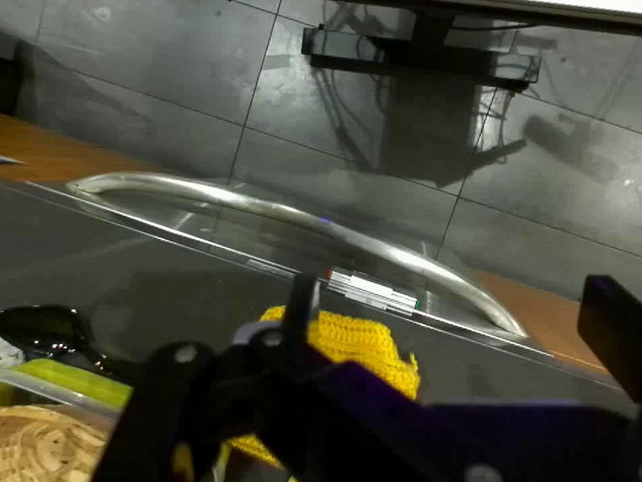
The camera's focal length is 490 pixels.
Prompt: How far from the camera would you say pixel <17, 324> is? A rough figure will do.
Response: 0.6 metres

Prompt: How far from the camera would you say pixel <95, 136> is? A rough figure will do.
Response: 1.5 metres

Prompt: How far from the camera would you say pixel <362, 148> is? A rough figure will do.
Response: 1.4 metres

Prompt: How far from the camera would you say pixel <558, 132> is? A rough figure will do.
Response: 1.4 metres

Prompt: How far from the camera would you say pixel <76, 41> is? A rough figure will do.
Response: 1.5 metres

Prompt: How far from the camera would you say pixel <236, 159> is? A rough figure will do.
Response: 1.5 metres

